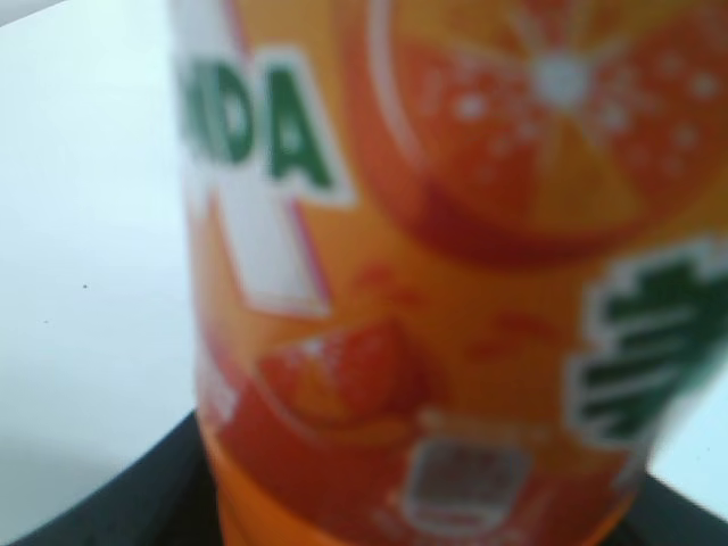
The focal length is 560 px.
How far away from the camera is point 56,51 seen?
0.429m

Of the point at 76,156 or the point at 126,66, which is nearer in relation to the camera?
the point at 76,156

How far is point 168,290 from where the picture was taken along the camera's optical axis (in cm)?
23.8

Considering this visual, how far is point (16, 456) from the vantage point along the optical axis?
175mm

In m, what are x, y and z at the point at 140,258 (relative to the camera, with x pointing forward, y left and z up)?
(0.254, 0.101, -0.002)

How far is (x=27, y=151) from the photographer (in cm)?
31.7

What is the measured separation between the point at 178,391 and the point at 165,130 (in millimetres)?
206

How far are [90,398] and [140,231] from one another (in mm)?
98

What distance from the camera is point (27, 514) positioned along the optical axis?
0.161 meters

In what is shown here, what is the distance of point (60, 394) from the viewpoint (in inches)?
7.67

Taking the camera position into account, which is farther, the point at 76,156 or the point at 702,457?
the point at 76,156

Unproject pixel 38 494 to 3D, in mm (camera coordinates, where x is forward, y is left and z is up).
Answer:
(167, 96, -71)

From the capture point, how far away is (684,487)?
0.191 m

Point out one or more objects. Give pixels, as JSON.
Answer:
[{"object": "label", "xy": [455, 262]}]

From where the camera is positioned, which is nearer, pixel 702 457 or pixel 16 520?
pixel 16 520

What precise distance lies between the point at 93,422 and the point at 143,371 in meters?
0.024

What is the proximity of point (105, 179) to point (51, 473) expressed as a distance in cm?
17.5

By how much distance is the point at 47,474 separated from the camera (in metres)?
0.172
